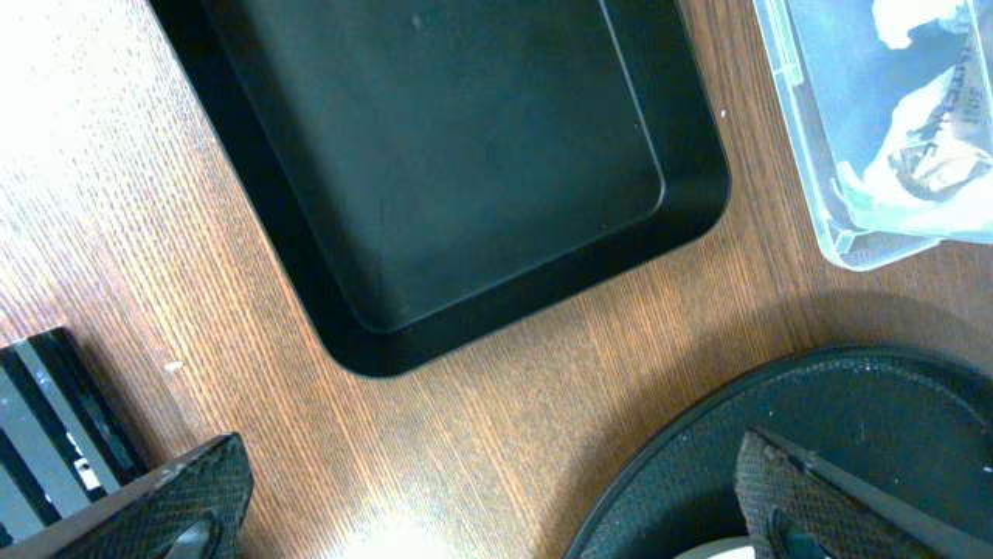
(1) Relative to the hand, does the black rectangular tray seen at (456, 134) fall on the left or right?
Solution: Left
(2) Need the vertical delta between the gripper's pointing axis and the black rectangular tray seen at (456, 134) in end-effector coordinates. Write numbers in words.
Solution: Up: three centimetres
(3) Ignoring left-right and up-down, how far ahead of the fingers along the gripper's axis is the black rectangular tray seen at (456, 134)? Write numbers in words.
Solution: Seventeen centimetres
